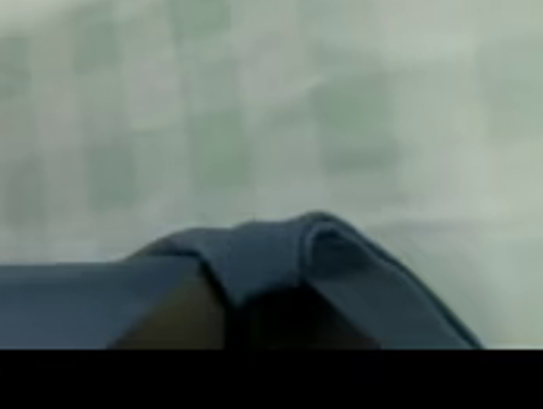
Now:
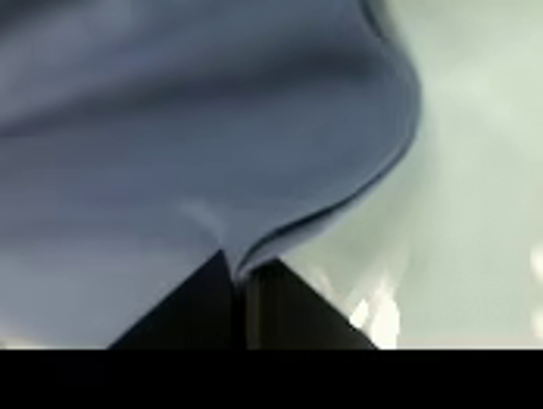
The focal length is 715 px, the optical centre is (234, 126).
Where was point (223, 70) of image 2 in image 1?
out of view
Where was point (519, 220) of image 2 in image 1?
out of view
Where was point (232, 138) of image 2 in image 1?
out of view
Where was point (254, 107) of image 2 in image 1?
out of view
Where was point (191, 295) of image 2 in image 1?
on the gripper
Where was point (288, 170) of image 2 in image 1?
out of view
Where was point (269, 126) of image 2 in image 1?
out of view
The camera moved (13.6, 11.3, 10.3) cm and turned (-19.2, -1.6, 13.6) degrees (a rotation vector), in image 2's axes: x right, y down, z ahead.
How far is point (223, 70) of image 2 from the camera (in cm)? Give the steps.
In image 1: out of view, so can't triangulate
Depth ≈ 24.0 cm
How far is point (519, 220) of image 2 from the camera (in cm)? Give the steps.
In image 1: out of view, so can't triangulate
Depth ≈ 21.8 cm
